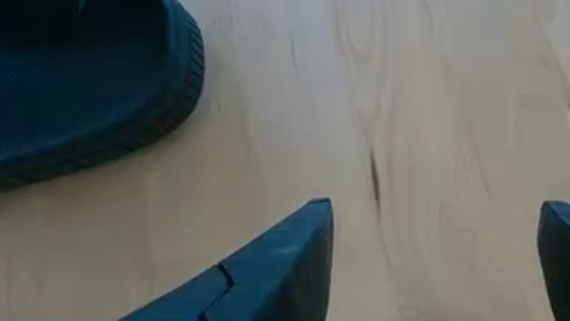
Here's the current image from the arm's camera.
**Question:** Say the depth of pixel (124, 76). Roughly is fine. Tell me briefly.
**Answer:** Around 253 mm.

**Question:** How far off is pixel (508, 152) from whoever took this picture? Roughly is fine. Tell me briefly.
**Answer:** About 215 mm.

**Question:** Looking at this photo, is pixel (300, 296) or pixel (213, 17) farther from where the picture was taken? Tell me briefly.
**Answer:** Pixel (213, 17) is the farther one.

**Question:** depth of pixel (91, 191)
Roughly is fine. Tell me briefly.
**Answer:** 258 mm or so.

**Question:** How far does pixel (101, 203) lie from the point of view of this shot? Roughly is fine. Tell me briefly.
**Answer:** It's 254 mm away.

